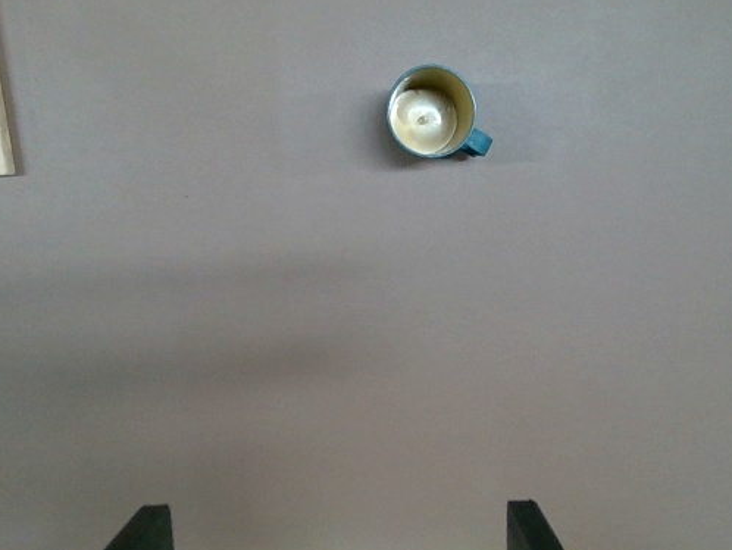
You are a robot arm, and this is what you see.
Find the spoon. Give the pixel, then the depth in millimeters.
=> I can't tell, because I don't see any spoon.
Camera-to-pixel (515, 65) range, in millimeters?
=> 601 mm
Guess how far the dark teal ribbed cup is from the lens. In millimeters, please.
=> 612 mm
